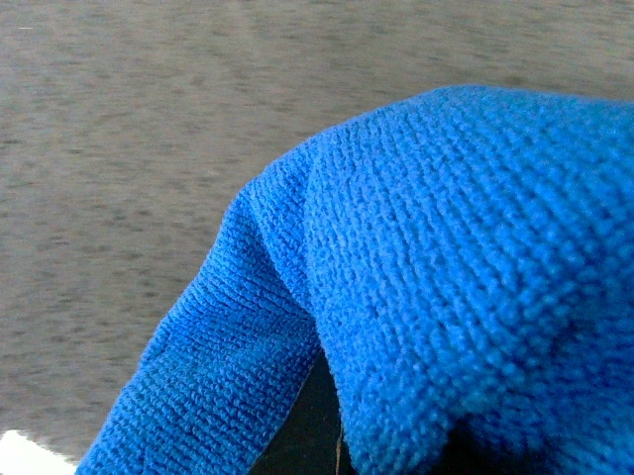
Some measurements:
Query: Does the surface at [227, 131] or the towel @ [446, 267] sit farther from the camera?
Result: surface at [227, 131]
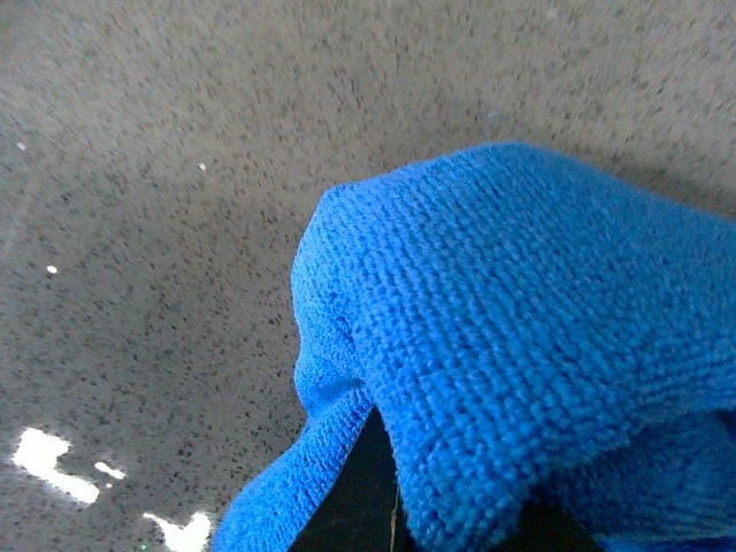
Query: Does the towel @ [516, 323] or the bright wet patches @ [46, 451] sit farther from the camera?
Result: bright wet patches
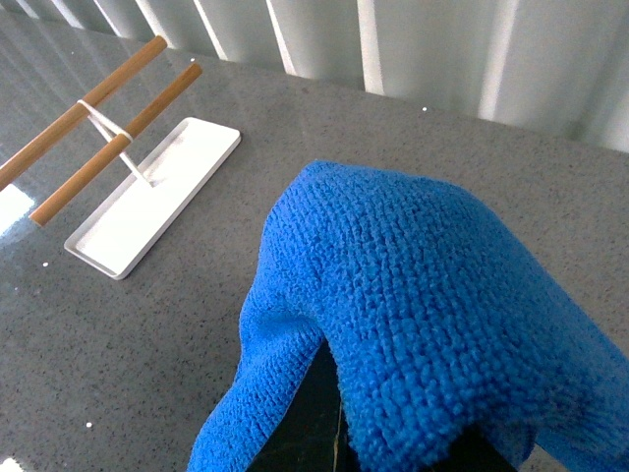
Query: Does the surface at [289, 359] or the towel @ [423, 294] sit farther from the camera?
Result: surface at [289, 359]
